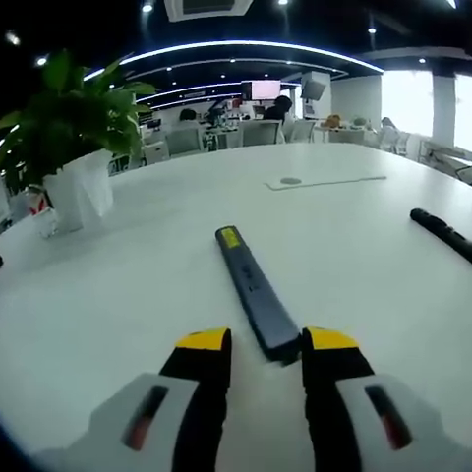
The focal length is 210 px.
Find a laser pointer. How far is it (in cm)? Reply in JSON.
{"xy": [255, 288], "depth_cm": 14.4}
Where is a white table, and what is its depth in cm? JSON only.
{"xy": [111, 285], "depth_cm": 16.3}
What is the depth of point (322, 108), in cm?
512.8
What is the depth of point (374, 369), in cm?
9.2
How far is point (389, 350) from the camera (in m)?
0.100
